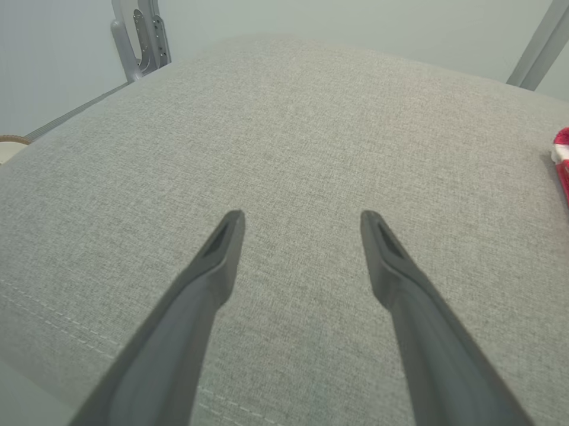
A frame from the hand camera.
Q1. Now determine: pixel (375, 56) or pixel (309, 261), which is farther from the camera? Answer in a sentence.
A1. Pixel (375, 56) is more distant.

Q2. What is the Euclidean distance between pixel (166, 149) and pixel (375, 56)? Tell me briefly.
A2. Roughly 31.2 centimetres in a straight line.

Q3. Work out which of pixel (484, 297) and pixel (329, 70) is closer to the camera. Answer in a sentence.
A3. It looks like pixel (484, 297) is nearer.

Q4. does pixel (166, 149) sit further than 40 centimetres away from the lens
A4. no

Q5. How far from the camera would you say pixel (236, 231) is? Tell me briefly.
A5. Maybe 9.4 centimetres.

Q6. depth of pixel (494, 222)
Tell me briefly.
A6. Roughly 19.0 centimetres from the viewpoint.

